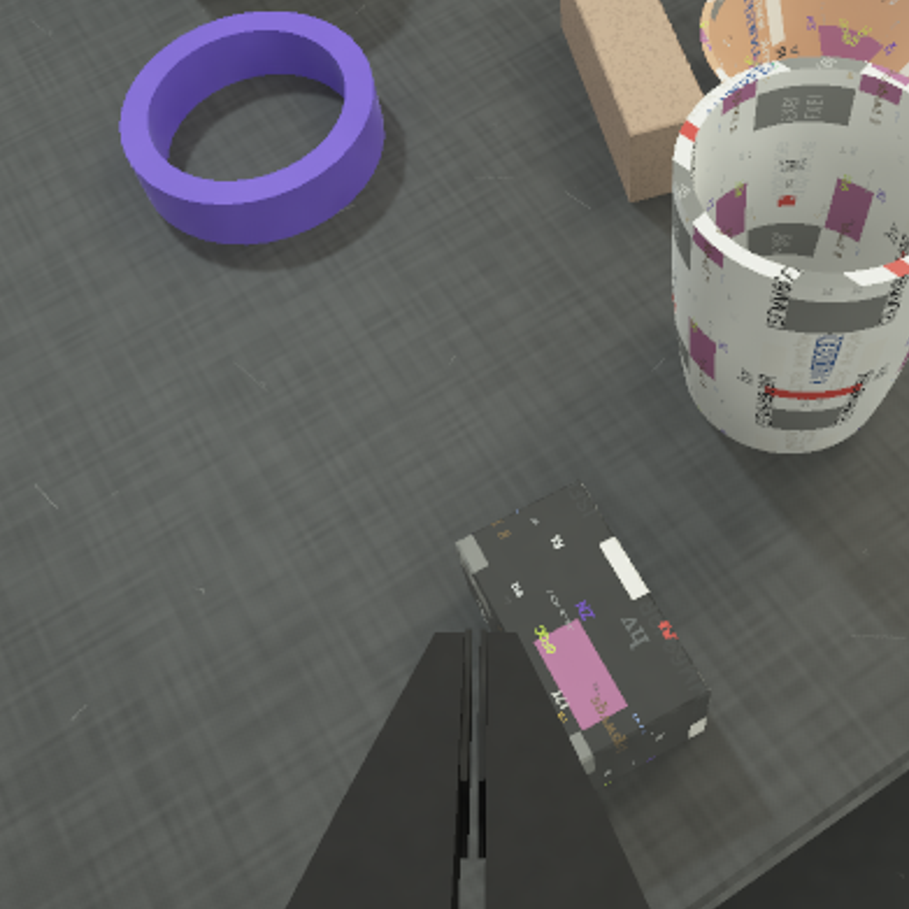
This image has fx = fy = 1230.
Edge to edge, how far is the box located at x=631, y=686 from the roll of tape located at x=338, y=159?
15.6 cm

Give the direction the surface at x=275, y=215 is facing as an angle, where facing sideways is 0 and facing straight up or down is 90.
0 deg

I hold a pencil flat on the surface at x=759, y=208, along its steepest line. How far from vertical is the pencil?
4 deg

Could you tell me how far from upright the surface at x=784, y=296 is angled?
0 deg

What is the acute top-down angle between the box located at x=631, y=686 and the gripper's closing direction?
63 deg

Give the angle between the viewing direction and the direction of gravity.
28 deg

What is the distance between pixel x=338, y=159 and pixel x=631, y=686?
22.0 cm

